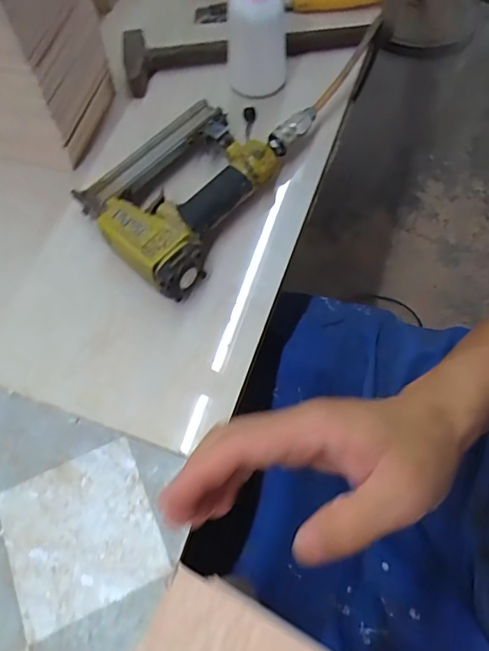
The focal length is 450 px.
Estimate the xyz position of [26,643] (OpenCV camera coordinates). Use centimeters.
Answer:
(-14.8, 21.6, 30.4)

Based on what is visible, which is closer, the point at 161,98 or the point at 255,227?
the point at 255,227

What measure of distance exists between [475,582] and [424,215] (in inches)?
43.80

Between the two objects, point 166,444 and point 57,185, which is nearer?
point 166,444

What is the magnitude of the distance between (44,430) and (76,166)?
27.3 centimetres

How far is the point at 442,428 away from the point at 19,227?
40.9cm

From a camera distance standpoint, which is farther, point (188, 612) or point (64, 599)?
point (64, 599)

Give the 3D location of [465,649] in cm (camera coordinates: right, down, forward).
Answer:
(15.9, 23.4, 32.4)

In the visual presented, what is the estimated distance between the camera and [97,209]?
413mm

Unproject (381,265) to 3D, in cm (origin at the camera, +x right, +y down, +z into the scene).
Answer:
(37.7, -16.5, 123.1)

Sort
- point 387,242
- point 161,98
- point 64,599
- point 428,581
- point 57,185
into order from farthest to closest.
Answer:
point 387,242, point 161,98, point 57,185, point 428,581, point 64,599

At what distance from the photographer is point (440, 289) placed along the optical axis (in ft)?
3.893

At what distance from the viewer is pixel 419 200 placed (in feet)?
4.238

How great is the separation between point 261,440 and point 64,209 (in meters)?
0.327

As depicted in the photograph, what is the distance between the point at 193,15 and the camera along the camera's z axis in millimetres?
595

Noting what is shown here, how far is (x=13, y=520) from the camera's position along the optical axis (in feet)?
1.109

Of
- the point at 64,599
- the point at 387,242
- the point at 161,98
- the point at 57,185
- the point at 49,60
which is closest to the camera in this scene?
the point at 64,599

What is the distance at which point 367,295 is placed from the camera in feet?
4.036

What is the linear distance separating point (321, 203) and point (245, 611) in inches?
48.79

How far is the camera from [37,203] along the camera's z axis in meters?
0.445

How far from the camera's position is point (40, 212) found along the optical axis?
44.1 centimetres

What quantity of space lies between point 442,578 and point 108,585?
0.252 metres

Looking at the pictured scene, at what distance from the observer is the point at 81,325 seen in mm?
399
